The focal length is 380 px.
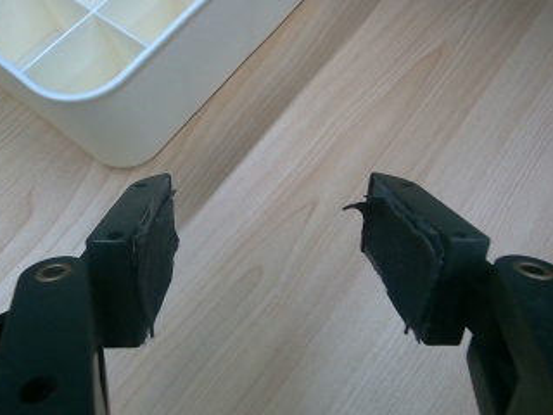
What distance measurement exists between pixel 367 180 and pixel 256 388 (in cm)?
12.7

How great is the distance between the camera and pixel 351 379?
0.18m

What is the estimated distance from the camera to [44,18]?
229mm

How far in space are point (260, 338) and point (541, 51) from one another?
0.863ft

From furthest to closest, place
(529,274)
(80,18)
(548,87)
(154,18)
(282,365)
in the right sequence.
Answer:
1. (548,87)
2. (154,18)
3. (80,18)
4. (282,365)
5. (529,274)

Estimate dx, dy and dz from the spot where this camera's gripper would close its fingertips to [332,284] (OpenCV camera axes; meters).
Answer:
(0.034, 0.045, 0.092)

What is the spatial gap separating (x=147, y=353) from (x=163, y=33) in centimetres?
14.9

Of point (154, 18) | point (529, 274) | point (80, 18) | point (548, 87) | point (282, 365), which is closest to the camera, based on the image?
point (529, 274)

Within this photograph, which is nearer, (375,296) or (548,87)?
(375,296)

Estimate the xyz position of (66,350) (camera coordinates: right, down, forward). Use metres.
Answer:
(-0.032, 0.021, 0.054)

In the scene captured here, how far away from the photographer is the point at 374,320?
19.5 centimetres

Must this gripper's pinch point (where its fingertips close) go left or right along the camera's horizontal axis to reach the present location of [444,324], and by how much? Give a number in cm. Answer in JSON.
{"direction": "right", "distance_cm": 4.0}

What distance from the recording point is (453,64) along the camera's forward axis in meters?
0.26

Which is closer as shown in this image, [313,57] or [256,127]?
[256,127]

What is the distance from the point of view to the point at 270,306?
0.19 metres

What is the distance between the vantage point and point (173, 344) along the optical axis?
7.19 inches

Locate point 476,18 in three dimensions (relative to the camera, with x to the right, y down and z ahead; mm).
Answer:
(139, -132, 273)

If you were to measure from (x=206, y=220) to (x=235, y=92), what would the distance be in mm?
87

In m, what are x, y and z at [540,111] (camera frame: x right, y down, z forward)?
(0.164, -0.060, 0.248)

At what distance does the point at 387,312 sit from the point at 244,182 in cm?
10.3

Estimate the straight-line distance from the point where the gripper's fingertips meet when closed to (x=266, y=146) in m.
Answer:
0.12

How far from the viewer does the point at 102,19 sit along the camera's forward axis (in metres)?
0.19

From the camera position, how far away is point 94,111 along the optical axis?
150 millimetres

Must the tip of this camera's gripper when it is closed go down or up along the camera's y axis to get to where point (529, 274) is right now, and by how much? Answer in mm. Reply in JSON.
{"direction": "down", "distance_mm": 17}

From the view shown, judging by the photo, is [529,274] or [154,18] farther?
[154,18]

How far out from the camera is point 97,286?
7.4 cm

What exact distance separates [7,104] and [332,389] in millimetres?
254
